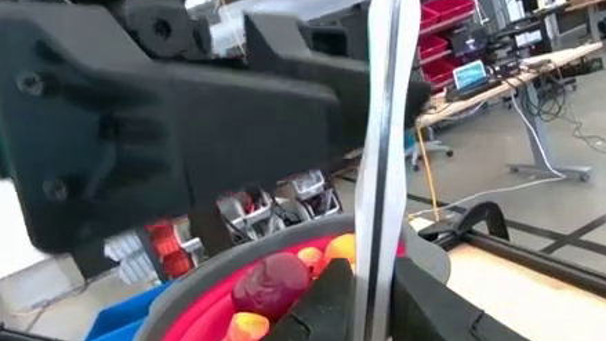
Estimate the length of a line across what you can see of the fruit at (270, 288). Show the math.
True span ≈ 4.9 cm
Edges: (248, 311), (299, 259)
Span in the image = √((299 − 248)² + (311 − 259)²) = 73 px
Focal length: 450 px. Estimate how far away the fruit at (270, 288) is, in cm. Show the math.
Distance = focal length × true span / span in the image = 450 × 4.9 / 73 = 30.2 cm
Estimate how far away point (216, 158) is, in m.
0.096
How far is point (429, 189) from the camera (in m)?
3.606
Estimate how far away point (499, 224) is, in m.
0.772
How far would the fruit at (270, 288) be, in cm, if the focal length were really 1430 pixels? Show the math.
Distance = focal length × true span / span in the image = 1430 × 4.9 / 73 = 96.0 cm
